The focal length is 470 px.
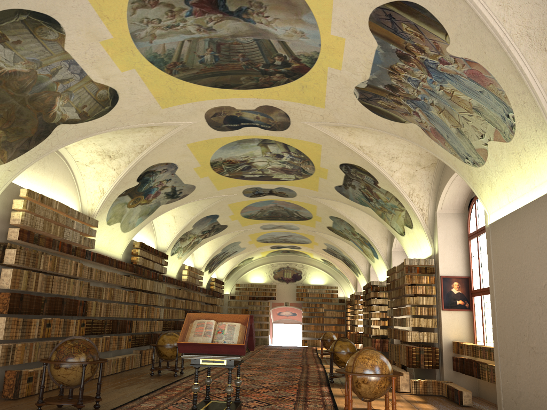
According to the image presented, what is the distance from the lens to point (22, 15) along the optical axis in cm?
803

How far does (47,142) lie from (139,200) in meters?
5.94

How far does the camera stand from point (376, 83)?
32.6 ft

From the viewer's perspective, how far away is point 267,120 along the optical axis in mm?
13577

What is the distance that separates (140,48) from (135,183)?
6.78 m

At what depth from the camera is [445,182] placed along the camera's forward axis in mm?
13475

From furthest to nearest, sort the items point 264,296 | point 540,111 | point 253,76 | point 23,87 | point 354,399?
point 264,296 → point 354,399 → point 253,76 → point 23,87 → point 540,111

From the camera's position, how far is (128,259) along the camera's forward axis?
63.7ft

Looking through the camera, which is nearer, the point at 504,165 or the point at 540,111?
the point at 540,111

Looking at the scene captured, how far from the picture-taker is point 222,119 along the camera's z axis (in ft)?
44.5

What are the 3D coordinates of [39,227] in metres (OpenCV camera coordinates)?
(-5.85, 0.33, 11.84)

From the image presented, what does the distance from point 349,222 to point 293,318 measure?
2102 cm

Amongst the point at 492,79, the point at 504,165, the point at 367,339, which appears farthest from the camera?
the point at 367,339

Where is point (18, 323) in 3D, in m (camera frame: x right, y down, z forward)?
(-5.96, 2.55, 11.08)

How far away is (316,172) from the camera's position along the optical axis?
17.3m

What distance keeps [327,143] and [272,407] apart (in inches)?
301

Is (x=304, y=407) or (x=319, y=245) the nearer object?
(x=304, y=407)

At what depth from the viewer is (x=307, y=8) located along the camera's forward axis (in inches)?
331

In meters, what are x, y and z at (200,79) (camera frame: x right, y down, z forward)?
(-1.75, -3.23, 11.30)

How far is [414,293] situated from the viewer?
13.9 meters

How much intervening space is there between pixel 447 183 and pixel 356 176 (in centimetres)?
335

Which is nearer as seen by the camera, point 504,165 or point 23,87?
point 504,165

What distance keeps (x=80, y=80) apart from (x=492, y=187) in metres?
8.84
